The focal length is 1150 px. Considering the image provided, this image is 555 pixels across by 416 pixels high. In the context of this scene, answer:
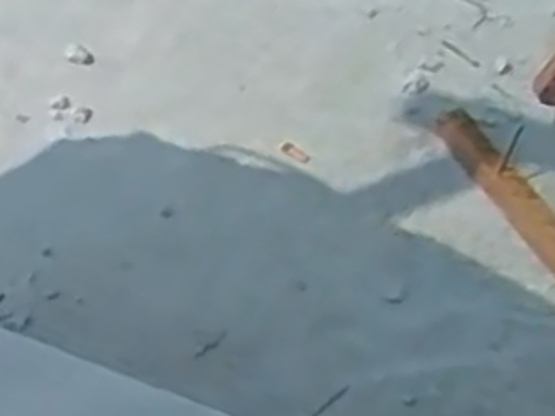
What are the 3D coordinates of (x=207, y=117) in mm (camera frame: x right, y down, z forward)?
(-63, -82, 1036)

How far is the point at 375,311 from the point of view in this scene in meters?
0.918

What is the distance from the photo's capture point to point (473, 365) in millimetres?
886

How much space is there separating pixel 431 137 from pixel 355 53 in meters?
0.130

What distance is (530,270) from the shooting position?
958 mm

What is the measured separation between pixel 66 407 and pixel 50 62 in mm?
533

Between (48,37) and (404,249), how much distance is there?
0.416m

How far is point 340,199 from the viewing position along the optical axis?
0.999 metres

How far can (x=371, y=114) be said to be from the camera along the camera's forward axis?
1.063 m

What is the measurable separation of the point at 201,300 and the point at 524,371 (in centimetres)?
25.0

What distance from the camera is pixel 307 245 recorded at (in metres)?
0.957

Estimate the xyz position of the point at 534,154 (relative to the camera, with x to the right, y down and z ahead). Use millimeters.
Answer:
(227, -49, 1056)

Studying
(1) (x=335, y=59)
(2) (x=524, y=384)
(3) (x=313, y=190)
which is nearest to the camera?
(2) (x=524, y=384)

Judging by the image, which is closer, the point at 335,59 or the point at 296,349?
the point at 296,349

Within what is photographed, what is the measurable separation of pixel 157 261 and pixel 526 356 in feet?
0.973

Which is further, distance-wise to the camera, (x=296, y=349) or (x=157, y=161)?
(x=157, y=161)

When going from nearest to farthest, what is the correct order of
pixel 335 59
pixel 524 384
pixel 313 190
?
pixel 524 384 → pixel 313 190 → pixel 335 59

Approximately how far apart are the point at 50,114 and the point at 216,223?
7.94 inches

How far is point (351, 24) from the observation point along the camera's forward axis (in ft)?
3.818

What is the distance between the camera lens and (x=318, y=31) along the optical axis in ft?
3.762

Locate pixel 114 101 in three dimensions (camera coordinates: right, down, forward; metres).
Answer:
(-0.151, -0.099, 1.050)

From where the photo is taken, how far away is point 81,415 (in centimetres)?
62.9
